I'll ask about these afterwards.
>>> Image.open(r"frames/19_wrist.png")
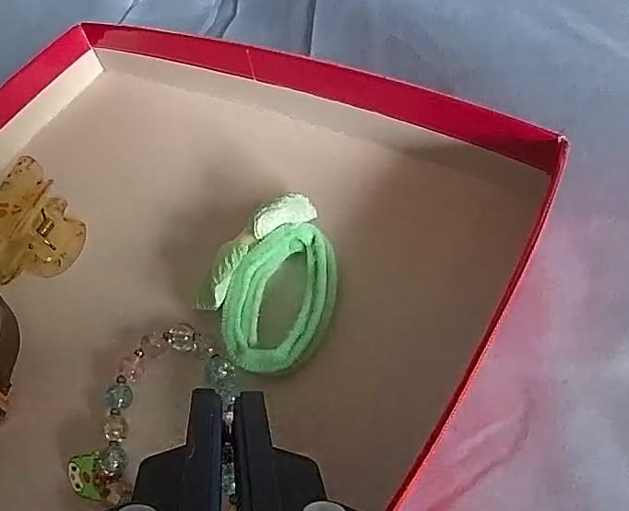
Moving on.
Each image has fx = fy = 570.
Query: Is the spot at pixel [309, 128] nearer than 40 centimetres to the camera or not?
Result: Yes
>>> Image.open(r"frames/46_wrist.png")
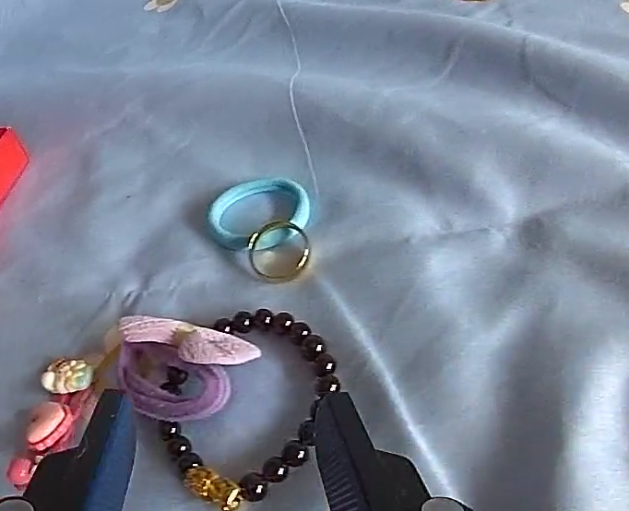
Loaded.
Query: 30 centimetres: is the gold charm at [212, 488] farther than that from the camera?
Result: No
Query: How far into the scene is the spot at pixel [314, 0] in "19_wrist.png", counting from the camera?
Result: 24.0 centimetres from the camera.
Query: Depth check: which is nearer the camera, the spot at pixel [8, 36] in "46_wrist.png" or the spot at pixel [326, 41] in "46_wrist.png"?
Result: The spot at pixel [326, 41] in "46_wrist.png", I think.
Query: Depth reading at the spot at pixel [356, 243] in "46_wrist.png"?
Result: Somewhere near 20.5 centimetres.
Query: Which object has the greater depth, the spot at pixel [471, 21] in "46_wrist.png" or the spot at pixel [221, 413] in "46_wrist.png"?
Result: My answer is the spot at pixel [471, 21] in "46_wrist.png".
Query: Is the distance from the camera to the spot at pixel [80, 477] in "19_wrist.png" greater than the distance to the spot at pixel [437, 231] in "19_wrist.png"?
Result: No
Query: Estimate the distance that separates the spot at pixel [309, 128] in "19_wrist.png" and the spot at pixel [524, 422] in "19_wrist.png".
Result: 12.1 centimetres
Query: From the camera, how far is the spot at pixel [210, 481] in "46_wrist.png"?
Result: Maybe 15.3 centimetres.
